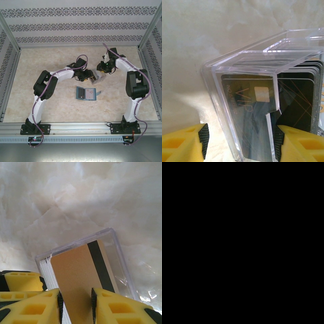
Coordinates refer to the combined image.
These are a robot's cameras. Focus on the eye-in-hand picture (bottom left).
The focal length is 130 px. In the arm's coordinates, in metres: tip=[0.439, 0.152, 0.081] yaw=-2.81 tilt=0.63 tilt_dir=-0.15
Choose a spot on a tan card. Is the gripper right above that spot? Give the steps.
Tan card: at (80, 266)
Going straight down, the gripper lands at: (77, 294)
Offset right in the picture ≈ 0.001 m
Offset up in the picture ≈ 0.020 m
Picture right, in the arm's axes = (cos(yaw), sin(yaw)) = (cos(-2.81), sin(-2.81)) = (-0.946, -0.326)
Picture up, in the arm's axes = (-sin(yaw), cos(yaw)) = (0.326, -0.946)
Move = offset right × picture right + offset up × picture up = 0.001 × (-0.946, -0.326) + 0.020 × (0.326, -0.946) = (0.006, -0.019) m
New position = tip + move = (0.439, 0.152) + (0.006, -0.019) = (0.445, 0.133) m
Distance to move = √(0.006² + (-0.019)²) = 0.01992 m
Lined up (within 0.02 m)? 0.01992 < 0.02, so yes
